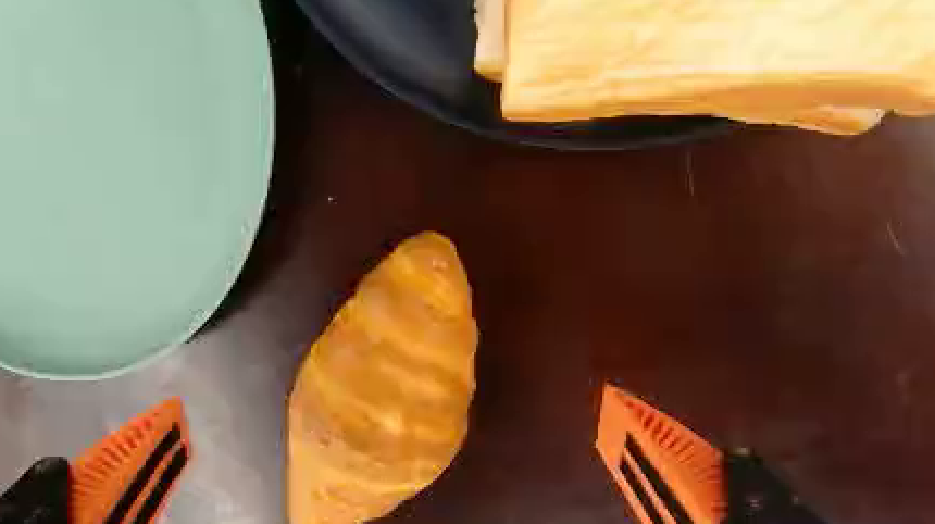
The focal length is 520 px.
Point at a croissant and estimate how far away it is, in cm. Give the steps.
Pixel: (383, 388)
Edges: (295, 384), (473, 393)
Span in the image = sqrt((473 - 295)**2 + (393 - 384)**2) = 178 px
Actual span ~ 6.6 cm
Distance = focal length * actual span / span in the image = 520 * 6.6 / 178 = 19.3 cm
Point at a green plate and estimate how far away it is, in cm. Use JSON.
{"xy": [40, 46], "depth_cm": 22.5}
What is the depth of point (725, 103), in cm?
13.5
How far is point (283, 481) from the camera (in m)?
0.254
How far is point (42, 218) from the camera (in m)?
0.247
